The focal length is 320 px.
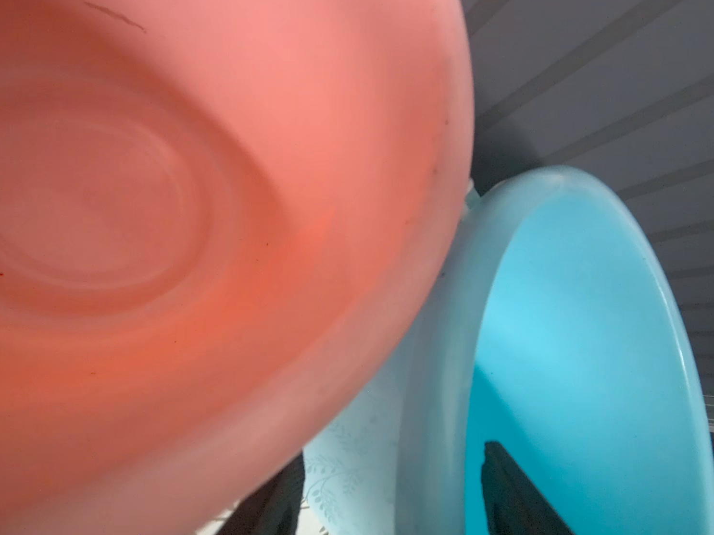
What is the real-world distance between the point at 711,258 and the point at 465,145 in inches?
12.25

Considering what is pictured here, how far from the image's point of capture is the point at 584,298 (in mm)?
179

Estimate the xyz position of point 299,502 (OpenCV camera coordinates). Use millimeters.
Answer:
(-15, 62, 91)

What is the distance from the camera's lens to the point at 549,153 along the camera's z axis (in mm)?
238

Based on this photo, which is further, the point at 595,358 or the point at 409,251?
the point at 595,358

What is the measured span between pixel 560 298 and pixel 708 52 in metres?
0.14

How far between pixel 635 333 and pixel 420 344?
0.570 feet

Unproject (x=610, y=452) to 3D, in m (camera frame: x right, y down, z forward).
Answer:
(0.153, 0.104, 0.176)

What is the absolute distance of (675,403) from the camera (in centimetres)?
16.1

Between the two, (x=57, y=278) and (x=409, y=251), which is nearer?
(x=409, y=251)

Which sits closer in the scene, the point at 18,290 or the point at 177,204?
the point at 18,290

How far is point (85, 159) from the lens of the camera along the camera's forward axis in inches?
7.98

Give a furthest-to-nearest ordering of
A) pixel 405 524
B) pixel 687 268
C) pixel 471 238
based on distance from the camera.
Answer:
pixel 687 268 > pixel 471 238 > pixel 405 524

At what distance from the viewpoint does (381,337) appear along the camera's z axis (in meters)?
0.07

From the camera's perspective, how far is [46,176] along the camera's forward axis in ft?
0.63

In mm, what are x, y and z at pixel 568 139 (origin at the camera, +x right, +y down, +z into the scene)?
(155, -88, 222)

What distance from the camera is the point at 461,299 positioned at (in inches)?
3.21

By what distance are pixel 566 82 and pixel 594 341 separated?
15.5cm

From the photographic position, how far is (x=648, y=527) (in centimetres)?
15.2

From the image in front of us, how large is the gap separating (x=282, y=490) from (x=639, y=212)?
309 mm

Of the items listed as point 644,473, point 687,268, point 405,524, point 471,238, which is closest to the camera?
point 405,524

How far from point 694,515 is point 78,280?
34.1 centimetres

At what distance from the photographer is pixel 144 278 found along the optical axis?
20.6 cm
